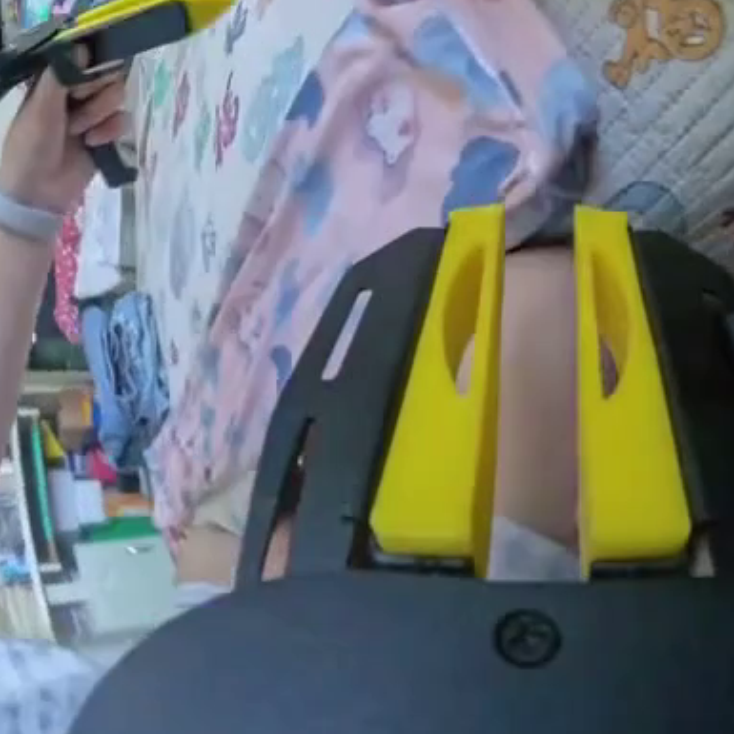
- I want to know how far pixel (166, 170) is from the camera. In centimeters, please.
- Close to 105.3 centimeters.
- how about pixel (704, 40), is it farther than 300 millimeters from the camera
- no
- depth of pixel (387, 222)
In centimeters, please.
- I'd estimate 37.2 centimeters.
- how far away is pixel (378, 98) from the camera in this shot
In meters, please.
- 0.380 meters.
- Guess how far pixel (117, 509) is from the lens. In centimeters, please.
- Roughly 298.7 centimeters from the viewpoint.
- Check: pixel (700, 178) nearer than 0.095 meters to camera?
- no
